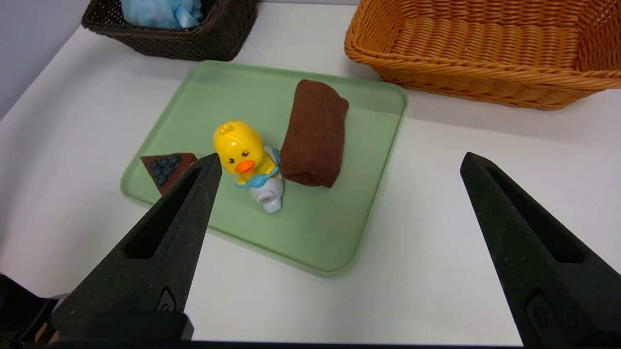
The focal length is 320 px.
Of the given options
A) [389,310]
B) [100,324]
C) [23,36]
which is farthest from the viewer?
[23,36]

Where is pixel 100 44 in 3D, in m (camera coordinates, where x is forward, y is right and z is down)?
(0.699, -0.475, -0.295)

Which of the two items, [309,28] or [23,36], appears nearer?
[309,28]

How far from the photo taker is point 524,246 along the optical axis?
0.259 ft

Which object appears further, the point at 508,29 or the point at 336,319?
the point at 508,29

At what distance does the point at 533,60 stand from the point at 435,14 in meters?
0.148

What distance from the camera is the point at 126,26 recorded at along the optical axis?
504mm

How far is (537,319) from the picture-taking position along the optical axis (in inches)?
2.90

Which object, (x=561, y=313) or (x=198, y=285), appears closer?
(x=561, y=313)

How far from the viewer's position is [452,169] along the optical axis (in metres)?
0.369

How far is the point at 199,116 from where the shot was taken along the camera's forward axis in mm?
511

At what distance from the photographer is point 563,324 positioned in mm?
65

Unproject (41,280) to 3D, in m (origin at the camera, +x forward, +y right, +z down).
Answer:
(0.449, -0.390, 0.150)

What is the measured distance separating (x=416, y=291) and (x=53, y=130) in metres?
0.699

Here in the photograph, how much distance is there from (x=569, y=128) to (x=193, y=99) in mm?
531

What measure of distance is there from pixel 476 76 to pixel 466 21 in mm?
177

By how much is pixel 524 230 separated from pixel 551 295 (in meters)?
0.017

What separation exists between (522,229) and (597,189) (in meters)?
0.339

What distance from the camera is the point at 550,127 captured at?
0.362m

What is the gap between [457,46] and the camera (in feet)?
1.422

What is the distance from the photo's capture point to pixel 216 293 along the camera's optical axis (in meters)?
0.375

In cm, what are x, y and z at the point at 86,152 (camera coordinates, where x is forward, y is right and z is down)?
(54.8, -39.8, -4.2)

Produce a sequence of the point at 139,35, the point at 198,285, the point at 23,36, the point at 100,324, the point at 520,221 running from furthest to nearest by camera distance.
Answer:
the point at 23,36
the point at 139,35
the point at 198,285
the point at 520,221
the point at 100,324
